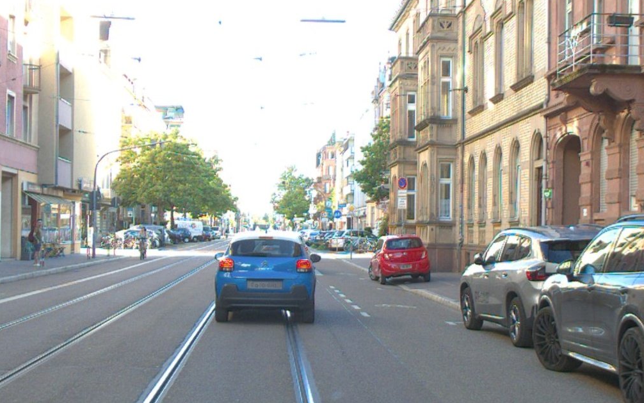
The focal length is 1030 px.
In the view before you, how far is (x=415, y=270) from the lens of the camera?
32.7 m

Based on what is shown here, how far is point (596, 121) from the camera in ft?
74.7

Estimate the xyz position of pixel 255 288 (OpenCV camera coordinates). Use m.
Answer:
(-1.07, 1.33, 16.57)

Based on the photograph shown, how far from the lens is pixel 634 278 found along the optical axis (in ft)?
31.7

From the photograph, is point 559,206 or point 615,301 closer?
point 615,301

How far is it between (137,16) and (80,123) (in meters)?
17.9

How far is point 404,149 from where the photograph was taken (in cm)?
4839

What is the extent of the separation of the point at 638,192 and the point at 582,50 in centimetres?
481

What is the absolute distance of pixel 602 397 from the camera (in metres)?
9.97

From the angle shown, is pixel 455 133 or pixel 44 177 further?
pixel 44 177

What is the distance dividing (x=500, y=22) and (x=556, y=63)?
7.07 m

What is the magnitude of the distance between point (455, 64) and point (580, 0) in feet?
49.2

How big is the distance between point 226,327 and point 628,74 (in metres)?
8.96

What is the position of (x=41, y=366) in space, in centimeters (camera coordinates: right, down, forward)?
(-316, 176, 1150)

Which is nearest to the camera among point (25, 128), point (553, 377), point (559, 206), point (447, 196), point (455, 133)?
point (553, 377)

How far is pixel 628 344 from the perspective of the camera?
950cm

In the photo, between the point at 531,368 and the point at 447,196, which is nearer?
the point at 531,368

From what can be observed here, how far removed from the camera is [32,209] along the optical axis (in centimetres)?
4755

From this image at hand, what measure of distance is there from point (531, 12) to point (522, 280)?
16235 millimetres

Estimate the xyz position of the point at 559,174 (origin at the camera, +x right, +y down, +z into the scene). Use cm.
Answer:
(594, -64, 2611)

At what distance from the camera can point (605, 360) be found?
1031 cm

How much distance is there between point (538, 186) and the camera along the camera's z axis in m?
28.3

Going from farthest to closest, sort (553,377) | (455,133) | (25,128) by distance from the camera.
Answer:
(25,128) → (455,133) → (553,377)
